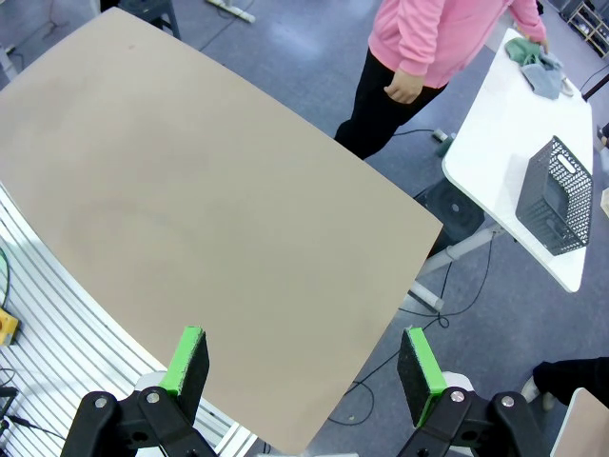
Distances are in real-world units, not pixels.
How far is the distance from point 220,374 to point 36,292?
0.518m

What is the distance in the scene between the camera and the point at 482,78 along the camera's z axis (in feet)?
7.933

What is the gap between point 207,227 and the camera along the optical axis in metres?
0.651

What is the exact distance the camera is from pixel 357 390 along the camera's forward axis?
1477mm

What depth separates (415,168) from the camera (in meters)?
1.921

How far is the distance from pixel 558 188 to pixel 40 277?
60.34 inches

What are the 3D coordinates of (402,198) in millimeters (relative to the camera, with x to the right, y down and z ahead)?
(222, -86, 768)

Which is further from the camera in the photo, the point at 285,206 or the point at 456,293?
the point at 456,293

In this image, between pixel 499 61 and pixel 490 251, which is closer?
pixel 499 61

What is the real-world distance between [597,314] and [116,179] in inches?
116.46

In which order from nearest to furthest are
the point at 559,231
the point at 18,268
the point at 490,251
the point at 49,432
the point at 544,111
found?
the point at 49,432
the point at 18,268
the point at 559,231
the point at 544,111
the point at 490,251

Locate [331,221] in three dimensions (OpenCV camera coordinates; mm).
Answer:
(53, -30, 708)

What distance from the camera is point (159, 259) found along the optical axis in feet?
2.002

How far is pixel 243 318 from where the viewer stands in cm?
60.8

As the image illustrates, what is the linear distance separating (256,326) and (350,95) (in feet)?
5.858

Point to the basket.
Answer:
(555,198)

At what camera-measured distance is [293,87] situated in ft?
6.394

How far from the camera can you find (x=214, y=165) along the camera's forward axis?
698 mm
